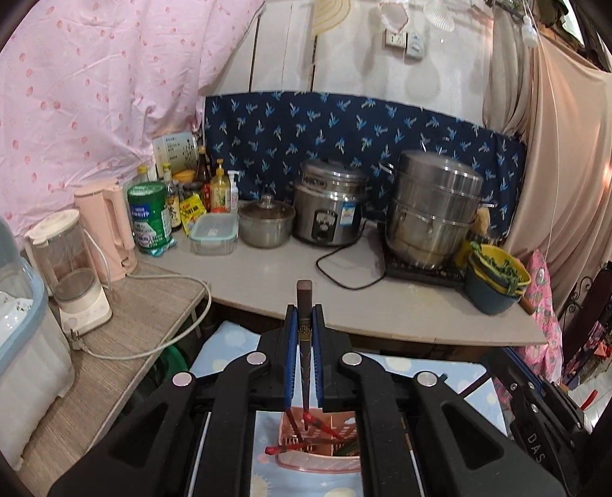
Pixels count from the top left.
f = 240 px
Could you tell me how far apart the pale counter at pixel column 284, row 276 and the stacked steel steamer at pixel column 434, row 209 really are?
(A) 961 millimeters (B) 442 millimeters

B

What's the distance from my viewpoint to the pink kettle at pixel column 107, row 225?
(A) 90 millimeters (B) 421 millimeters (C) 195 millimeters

B

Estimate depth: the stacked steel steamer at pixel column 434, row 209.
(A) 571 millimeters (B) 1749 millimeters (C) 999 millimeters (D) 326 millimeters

A

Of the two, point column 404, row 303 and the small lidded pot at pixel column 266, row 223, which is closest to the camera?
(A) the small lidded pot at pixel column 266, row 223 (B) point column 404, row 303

B

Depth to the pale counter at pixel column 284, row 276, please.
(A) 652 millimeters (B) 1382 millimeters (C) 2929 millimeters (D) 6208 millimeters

A

